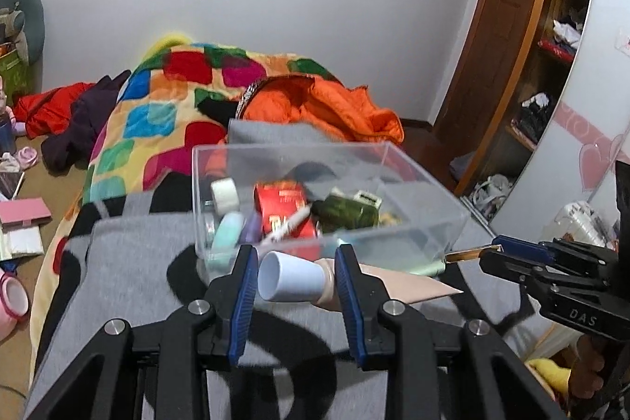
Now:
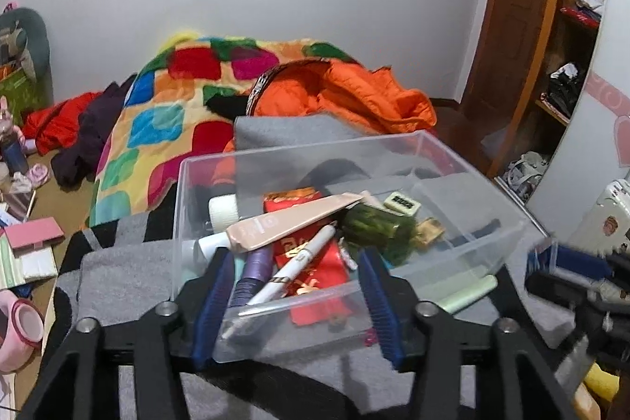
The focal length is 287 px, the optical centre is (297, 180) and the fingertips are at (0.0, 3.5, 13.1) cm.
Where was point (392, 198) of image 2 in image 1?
[358, 195]
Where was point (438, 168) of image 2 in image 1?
[400, 176]
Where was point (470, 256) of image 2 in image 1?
[422, 242]
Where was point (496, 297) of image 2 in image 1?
[444, 278]
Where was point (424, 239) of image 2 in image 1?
[383, 226]
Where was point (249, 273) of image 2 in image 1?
[244, 238]
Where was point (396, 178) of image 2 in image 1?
[363, 181]
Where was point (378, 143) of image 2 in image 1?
[350, 150]
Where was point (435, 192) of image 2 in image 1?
[396, 193]
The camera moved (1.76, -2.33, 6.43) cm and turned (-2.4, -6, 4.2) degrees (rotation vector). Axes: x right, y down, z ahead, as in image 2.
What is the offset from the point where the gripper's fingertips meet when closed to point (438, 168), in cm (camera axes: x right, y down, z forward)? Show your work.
In image 1: (400, 176)
Lens distortion: too large to triangulate
Depth ≈ 28.2 cm
Right of the camera ≈ 15.1 cm
Down from the camera ≈ -1.3 cm
Offset = (right, down, depth) - fingertips = (15.1, -1.3, 28.2) - (0.0, 3.5, 13.1) = (15.1, -4.8, 15.1) cm
Is that point where the fingertips would close? no
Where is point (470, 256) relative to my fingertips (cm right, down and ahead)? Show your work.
In image 1: (422, 242)
Lens distortion: too large to triangulate
Depth ≈ 16.2 cm
Right of the camera ≈ 11.6 cm
Down from the camera ≈ 5.0 cm
Offset = (right, down, depth) - fingertips = (11.6, 5.0, 16.2) - (0.0, 3.5, 13.1) = (11.6, 1.5, 3.1) cm
Is that point where the fingertips would close? no
